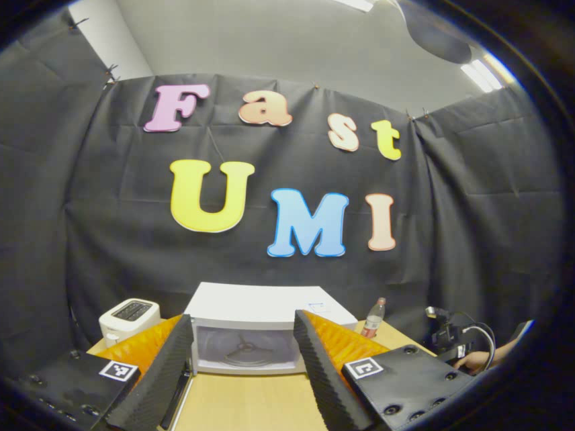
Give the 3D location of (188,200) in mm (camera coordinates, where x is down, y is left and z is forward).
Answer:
(-71, 392, 788)

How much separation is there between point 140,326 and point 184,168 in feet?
2.30

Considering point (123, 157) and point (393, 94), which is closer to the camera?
point (123, 157)

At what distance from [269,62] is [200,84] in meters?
1.46

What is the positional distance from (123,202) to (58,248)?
0.39 m

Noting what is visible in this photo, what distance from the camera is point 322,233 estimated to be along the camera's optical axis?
95.7cm

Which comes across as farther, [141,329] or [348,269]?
[348,269]

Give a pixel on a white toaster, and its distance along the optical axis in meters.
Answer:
(129, 319), 0.415 meters

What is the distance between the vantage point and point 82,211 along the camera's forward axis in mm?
595

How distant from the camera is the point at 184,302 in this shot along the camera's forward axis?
733mm

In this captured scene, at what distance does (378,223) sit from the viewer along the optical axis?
102.6 centimetres

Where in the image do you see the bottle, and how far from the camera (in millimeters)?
(374, 317), 692 millimeters

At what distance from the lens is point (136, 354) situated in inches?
2.56

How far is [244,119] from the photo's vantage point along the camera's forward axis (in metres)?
0.91

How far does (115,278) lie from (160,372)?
0.89 meters

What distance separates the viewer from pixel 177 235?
0.76m

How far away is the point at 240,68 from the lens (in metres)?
1.83

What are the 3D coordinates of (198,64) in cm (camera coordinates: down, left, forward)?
(-200.0, 87.2, 171.6)

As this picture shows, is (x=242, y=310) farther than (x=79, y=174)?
No
